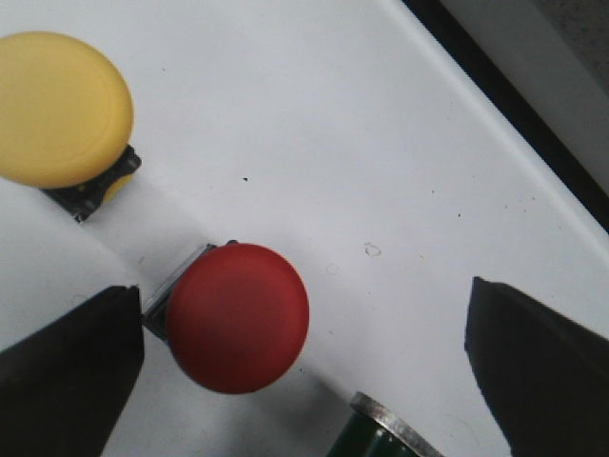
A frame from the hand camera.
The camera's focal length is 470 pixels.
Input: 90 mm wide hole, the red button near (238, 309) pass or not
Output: Yep
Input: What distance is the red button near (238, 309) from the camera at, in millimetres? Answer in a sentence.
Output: It's roughly 123 mm from the lens.
